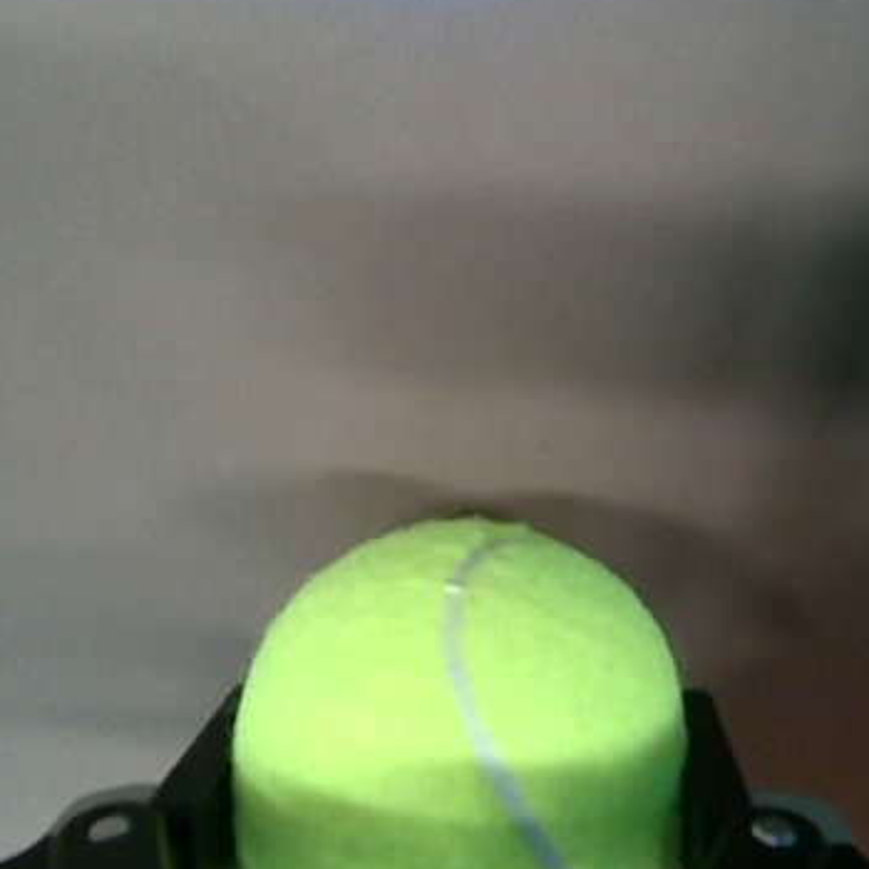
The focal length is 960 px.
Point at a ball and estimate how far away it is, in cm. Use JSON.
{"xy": [460, 746], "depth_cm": 12.1}
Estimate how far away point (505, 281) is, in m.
0.15
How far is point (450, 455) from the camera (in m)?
0.16
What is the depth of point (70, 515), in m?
0.16
